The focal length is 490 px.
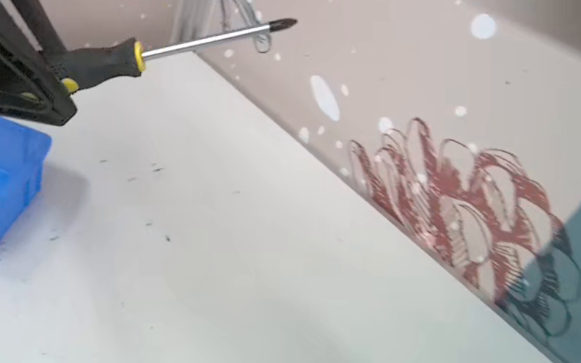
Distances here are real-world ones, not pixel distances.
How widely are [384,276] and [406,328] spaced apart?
2.19 inches

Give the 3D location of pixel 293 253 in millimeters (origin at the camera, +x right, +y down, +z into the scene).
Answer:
(-2, 66, 520)

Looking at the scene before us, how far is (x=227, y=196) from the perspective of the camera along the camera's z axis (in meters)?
0.549

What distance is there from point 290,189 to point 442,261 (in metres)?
0.182

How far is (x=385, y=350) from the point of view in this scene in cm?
47.4

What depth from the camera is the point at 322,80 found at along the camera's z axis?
2.289ft

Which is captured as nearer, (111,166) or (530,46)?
(111,166)

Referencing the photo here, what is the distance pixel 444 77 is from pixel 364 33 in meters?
0.107

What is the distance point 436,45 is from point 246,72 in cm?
28.2

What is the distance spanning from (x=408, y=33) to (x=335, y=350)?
1.131ft

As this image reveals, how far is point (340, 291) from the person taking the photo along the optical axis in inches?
19.88

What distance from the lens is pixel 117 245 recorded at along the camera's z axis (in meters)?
0.437

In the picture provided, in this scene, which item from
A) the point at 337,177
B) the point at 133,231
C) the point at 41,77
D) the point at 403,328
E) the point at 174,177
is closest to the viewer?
the point at 41,77

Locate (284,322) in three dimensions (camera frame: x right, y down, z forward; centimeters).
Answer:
(-0.9, 11.3, 45.2)

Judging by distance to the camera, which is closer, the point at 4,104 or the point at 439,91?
the point at 4,104

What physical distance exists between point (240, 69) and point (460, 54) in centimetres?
31.8

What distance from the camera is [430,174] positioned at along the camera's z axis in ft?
2.072

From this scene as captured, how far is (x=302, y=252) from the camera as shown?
0.527 meters

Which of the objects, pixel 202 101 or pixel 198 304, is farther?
pixel 202 101

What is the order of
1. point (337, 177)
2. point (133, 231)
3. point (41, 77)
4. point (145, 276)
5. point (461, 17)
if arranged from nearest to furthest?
point (41, 77) → point (145, 276) → point (133, 231) → point (461, 17) → point (337, 177)

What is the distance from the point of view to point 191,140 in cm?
60.3

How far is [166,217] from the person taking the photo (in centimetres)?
48.7

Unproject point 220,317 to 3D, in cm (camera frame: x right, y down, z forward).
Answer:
(-6.1, 10.7, 42.7)
